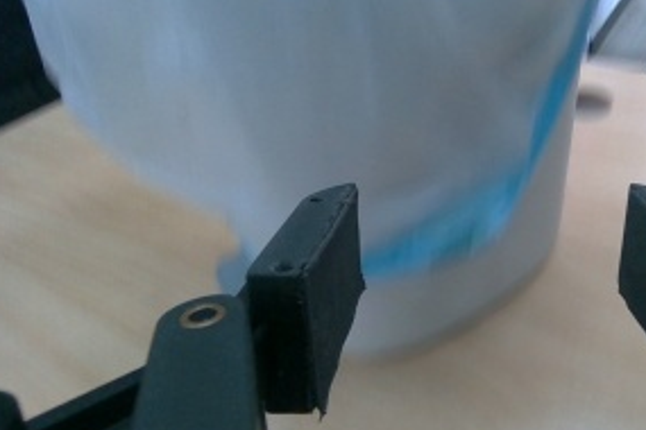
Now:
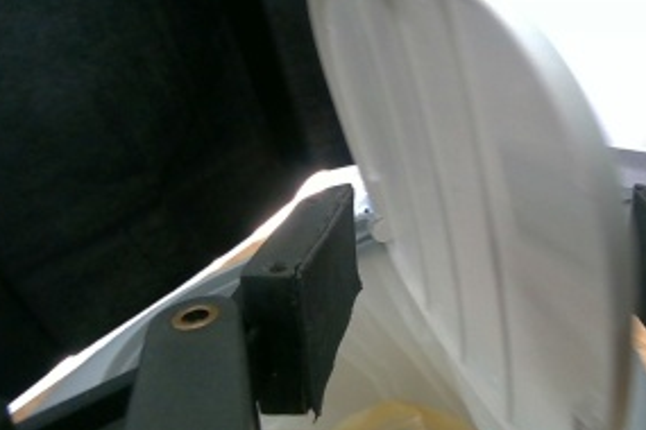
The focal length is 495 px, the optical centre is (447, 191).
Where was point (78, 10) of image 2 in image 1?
out of view
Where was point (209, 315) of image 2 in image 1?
on the gripper
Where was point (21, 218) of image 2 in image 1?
out of view
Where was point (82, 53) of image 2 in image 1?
out of view
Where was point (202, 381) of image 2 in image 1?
on the gripper
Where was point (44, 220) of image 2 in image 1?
out of view
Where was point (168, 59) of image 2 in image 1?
out of view
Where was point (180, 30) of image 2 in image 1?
out of view
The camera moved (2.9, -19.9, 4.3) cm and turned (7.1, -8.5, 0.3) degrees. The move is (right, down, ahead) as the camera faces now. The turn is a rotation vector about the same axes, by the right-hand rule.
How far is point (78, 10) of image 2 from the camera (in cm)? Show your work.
Same point in image 1: out of view, so can't triangulate
Estimated depth ≈ 105.5 cm
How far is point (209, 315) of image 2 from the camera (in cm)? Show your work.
Same point in image 1: it moves with the camera, so can't triangulate
Estimated depth ≈ 6.5 cm
